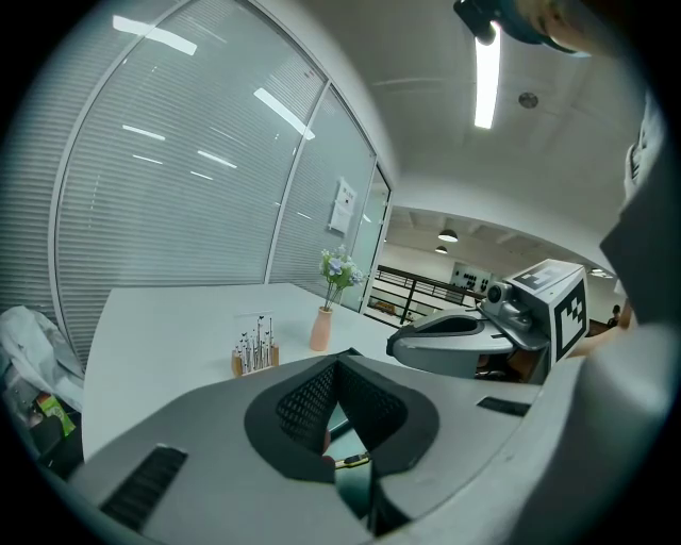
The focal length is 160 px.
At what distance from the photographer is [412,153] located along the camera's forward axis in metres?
2.556

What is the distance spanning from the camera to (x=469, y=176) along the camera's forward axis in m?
2.116

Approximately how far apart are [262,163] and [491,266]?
570.4 centimetres

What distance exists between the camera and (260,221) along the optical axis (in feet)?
2.799

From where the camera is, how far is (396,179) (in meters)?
2.535

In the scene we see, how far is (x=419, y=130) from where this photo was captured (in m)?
2.162

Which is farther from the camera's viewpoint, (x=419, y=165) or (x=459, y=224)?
(x=459, y=224)

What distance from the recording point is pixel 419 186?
2518mm

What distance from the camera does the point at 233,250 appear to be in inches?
30.10

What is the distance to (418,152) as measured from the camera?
2.500 meters

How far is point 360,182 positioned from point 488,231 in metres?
4.686

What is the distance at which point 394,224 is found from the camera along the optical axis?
4930mm

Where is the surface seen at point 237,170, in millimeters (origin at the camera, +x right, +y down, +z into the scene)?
(-523, -516, 649)

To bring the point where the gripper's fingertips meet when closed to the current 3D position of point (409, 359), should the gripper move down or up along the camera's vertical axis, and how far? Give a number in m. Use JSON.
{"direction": "down", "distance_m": 0.021}

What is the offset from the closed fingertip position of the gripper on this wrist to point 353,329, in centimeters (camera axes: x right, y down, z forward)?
(4.6, 19.4, 56.5)

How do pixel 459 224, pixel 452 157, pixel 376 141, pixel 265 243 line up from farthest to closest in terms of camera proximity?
pixel 459 224 > pixel 452 157 > pixel 376 141 > pixel 265 243

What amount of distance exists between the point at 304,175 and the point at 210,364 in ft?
3.831

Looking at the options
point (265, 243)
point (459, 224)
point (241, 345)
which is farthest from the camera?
point (459, 224)

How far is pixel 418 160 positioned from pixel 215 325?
142.70 inches

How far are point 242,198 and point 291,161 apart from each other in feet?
1.356

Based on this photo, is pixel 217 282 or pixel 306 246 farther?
pixel 306 246

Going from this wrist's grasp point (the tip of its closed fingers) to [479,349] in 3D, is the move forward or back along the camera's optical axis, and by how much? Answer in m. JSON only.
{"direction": "back", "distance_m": 0.018}

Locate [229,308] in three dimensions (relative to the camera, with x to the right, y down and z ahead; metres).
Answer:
(-0.443, 0.141, 0.554)

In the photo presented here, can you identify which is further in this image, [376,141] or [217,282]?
[376,141]

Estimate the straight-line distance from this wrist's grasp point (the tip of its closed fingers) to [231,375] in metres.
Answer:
0.346

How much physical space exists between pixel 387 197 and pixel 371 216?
0.725 meters

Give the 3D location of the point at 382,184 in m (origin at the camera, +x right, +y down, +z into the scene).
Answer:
(0.669, -1.432, 2.376)
